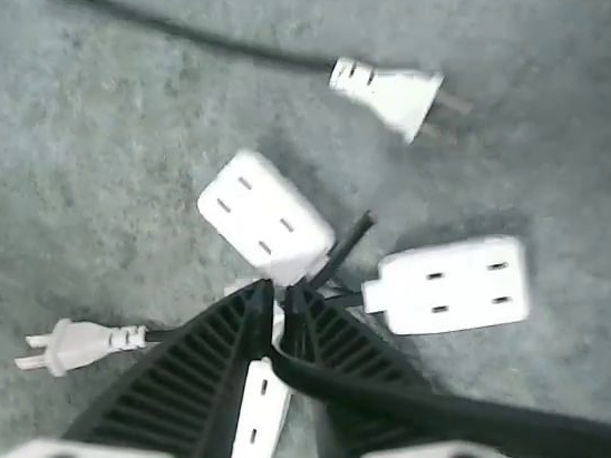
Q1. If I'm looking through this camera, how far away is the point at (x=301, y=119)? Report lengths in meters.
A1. 0.206

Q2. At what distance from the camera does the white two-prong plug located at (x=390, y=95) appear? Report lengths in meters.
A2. 0.188

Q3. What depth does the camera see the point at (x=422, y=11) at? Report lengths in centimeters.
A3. 19.3

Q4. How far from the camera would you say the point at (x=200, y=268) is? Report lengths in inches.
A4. 8.7

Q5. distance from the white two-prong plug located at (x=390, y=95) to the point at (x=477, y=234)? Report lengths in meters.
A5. 0.065

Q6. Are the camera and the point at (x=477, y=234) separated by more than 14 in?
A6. No.

